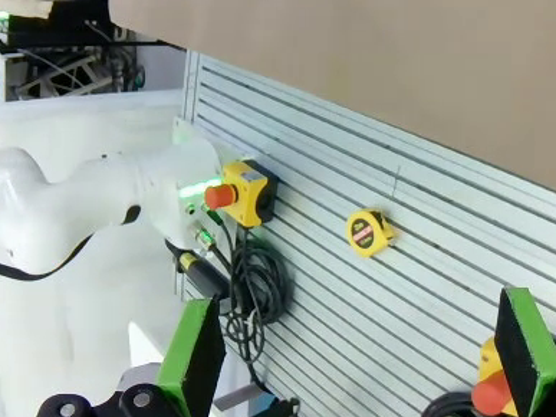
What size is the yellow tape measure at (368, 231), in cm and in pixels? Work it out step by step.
Actual size ~ 5.5 cm
Edge pixels: (356, 213), (380, 249)
Apparent size = sqrt((380 - 356)**2 + (249 - 213)**2) = 43 px
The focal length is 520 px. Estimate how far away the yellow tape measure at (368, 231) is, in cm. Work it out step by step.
Distance from the camera = focal length * actual size / apparent size = 520 * 5.5 / 43 = 66.5 cm
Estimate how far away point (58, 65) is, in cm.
301.4
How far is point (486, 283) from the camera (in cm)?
56.7
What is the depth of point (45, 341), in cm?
164.2
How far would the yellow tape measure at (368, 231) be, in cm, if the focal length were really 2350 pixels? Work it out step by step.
Distance from the camera = focal length * actual size / apparent size = 2350 * 5.5 / 43 = 300.6 cm
